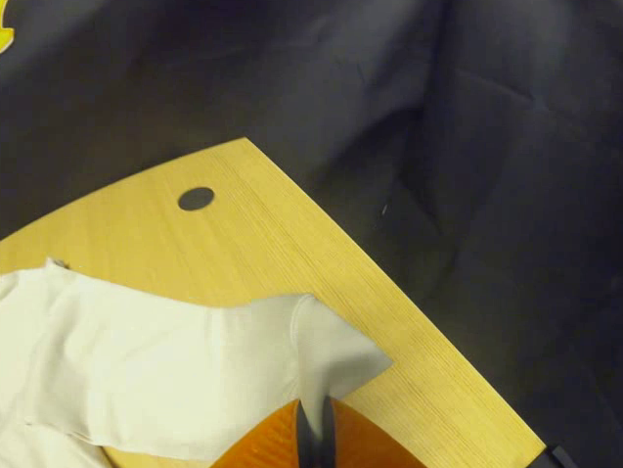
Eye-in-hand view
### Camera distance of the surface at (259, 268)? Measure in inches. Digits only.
13.4

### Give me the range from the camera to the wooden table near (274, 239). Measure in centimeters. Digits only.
37.7

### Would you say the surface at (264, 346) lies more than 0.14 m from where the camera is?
yep

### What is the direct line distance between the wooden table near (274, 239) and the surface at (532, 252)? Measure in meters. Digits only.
0.476

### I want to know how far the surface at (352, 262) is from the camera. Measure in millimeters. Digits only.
350

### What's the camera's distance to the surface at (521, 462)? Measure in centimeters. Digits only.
16.7

